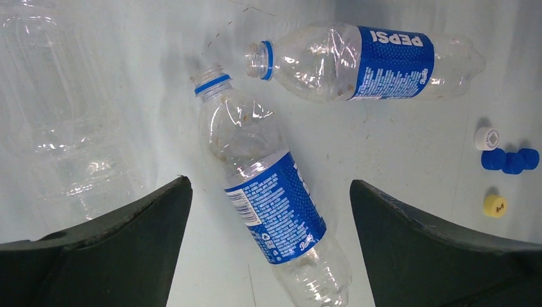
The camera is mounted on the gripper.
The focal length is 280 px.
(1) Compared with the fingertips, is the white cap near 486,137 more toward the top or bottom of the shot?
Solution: top
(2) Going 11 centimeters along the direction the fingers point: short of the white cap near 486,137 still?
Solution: yes
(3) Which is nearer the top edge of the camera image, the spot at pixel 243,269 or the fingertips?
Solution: the fingertips
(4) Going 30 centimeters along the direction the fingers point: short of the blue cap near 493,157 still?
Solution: no
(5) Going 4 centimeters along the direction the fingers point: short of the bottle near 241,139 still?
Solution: yes
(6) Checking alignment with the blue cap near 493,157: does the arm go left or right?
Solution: right
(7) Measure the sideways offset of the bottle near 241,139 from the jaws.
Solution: left 24 millimeters
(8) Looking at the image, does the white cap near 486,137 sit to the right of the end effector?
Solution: yes
